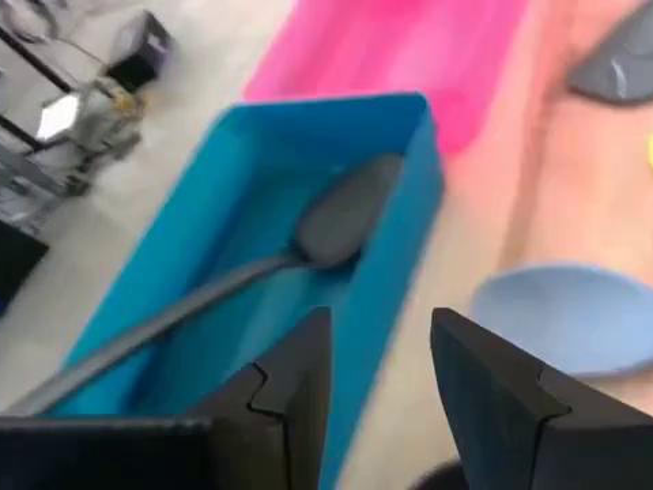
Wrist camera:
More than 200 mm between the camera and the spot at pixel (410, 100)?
yes
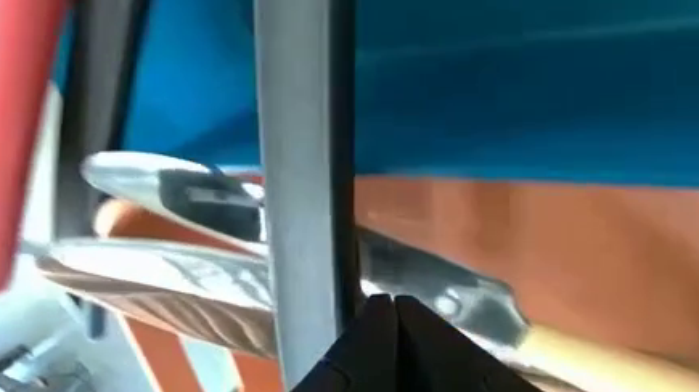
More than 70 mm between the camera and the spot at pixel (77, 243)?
yes
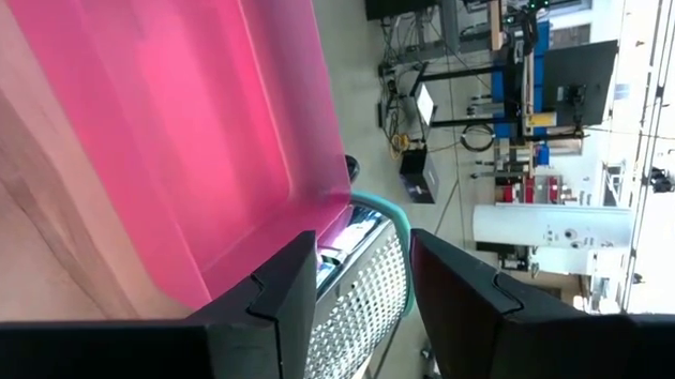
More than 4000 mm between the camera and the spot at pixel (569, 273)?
yes
